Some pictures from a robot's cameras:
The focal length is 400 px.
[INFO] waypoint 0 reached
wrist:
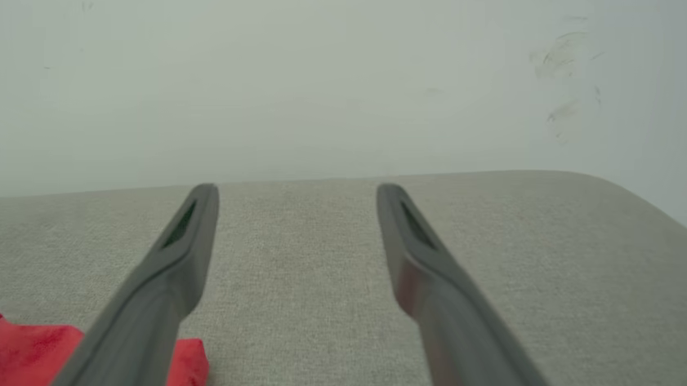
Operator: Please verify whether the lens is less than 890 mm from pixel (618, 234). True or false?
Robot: true
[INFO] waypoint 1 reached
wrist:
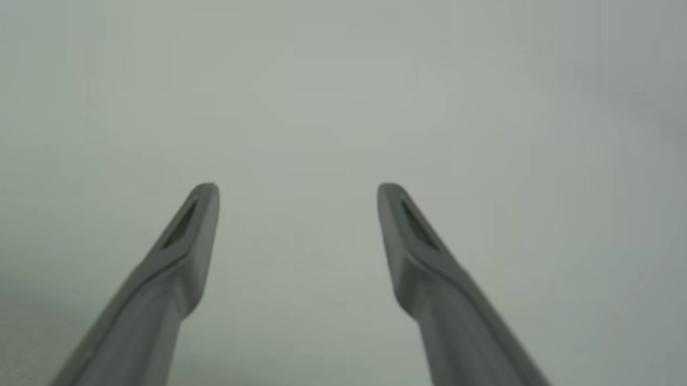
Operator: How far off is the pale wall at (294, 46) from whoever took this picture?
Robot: 501 mm
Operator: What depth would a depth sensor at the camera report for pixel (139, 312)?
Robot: 67 mm
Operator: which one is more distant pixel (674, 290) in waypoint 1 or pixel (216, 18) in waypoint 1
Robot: pixel (674, 290) in waypoint 1
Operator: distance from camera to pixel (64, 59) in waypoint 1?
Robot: 479 mm
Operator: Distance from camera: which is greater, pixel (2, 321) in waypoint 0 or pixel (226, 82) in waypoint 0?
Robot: pixel (226, 82) in waypoint 0
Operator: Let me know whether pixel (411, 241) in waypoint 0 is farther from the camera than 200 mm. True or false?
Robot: false
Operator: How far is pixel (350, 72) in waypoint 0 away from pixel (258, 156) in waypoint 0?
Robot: 216 mm
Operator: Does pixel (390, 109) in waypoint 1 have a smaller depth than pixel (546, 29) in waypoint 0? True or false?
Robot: true
